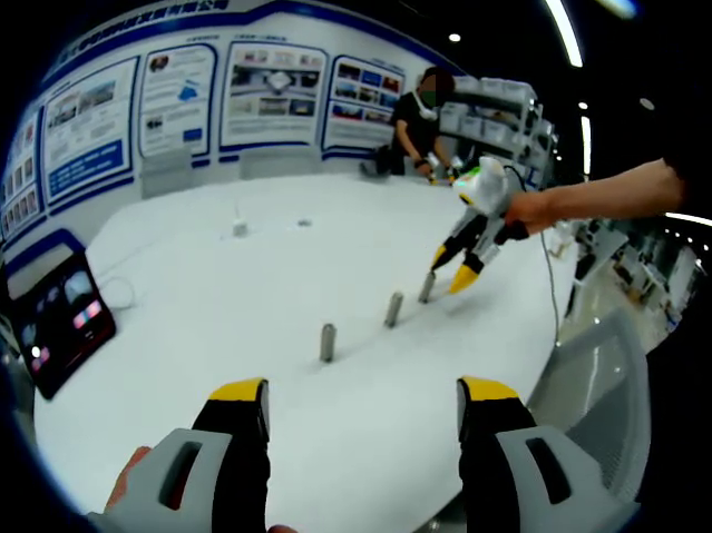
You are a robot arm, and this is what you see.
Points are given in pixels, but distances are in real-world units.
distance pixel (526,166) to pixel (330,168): 262 cm
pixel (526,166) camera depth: 241 cm
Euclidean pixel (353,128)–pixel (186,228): 227 cm
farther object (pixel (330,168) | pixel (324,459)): pixel (330,168)
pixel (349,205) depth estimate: 76 cm
